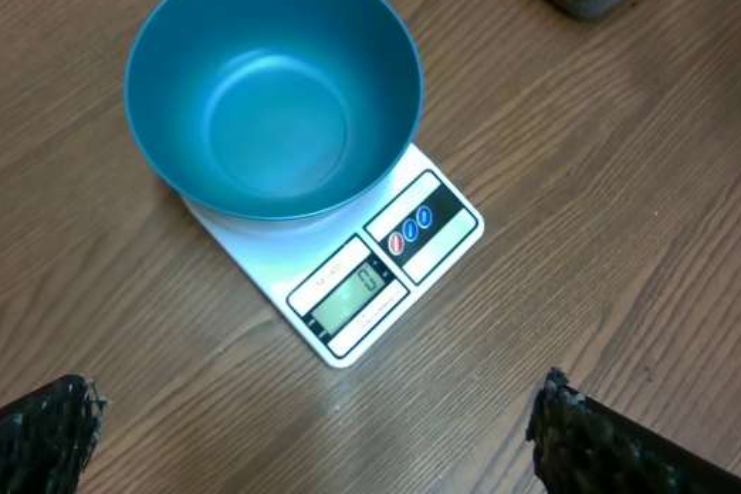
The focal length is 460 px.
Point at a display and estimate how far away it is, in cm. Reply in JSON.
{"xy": [365, 281], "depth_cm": 31.3}
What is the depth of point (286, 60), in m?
0.325
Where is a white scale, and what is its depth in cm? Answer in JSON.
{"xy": [342, 266], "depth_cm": 31.2}
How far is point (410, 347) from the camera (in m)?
0.320
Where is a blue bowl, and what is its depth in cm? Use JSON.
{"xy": [274, 84], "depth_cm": 32.3}
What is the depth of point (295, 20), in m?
0.307
